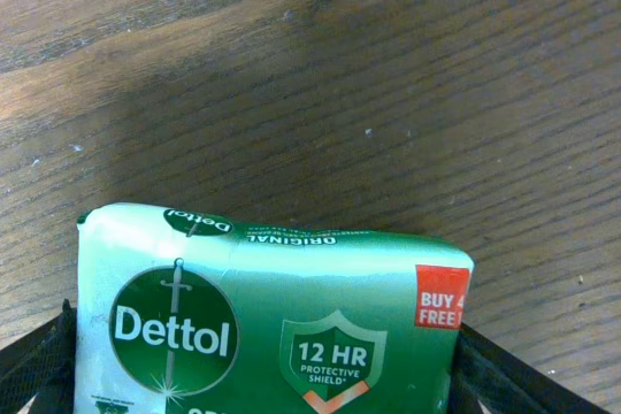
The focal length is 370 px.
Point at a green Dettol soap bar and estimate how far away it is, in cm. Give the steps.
Position in the image: (246, 317)
Endpoints: (79, 308), (461, 316)
Size in the image = √((461 − 79)² + (316 − 308)²) = 382 px
Actual size ≈ 7.5 cm
Depth = focal length × actual size ÷ size in the image = 370 × 7.5 ÷ 382 = 7.3 cm
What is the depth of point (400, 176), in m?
0.100
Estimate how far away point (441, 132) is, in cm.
9.9
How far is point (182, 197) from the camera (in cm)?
10.5
